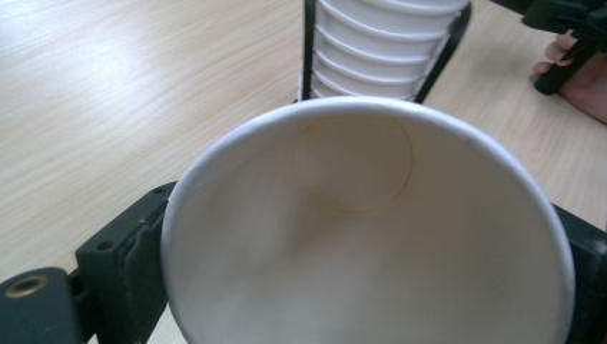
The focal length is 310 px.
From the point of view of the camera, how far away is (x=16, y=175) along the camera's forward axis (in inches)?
8.33

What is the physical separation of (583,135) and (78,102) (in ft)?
1.647

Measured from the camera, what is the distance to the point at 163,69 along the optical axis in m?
0.296

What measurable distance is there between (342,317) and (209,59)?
29.4 cm

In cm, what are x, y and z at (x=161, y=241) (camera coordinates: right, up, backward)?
(-2.9, -1.4, -6.4)

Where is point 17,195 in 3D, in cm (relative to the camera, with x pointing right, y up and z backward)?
(-18.9, -1.5, -20.4)

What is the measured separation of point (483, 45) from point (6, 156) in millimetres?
515

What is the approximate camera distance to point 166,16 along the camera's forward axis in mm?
346

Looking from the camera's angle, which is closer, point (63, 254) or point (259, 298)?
point (259, 298)

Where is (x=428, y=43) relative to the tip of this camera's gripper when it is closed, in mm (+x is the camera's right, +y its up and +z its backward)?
(57, 76, -50)

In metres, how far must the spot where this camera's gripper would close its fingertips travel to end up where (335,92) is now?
0.098

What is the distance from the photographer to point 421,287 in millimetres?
82

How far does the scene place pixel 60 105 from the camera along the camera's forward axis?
0.251m

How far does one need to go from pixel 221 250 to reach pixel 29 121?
25.7cm

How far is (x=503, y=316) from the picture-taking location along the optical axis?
0.065 m

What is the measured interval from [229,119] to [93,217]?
0.126m

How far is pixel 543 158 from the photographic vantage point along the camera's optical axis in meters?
0.305

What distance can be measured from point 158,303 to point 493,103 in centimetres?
38.2

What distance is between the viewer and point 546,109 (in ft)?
1.162

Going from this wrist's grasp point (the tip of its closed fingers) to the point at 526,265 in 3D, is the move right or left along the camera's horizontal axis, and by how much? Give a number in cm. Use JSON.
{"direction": "right", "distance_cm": 3.4}

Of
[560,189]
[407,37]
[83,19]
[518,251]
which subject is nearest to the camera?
[518,251]

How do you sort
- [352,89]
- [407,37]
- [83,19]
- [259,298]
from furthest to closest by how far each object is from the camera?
[83,19]
[352,89]
[407,37]
[259,298]

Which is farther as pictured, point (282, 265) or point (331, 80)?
point (331, 80)

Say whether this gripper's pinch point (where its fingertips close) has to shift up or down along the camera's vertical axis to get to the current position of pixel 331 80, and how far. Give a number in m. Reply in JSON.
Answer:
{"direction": "up", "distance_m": 0.063}

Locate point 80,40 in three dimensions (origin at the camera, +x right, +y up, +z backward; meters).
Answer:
(-0.218, 0.129, -0.302)

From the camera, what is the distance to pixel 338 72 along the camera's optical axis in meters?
0.183

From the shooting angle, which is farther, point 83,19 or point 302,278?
point 83,19
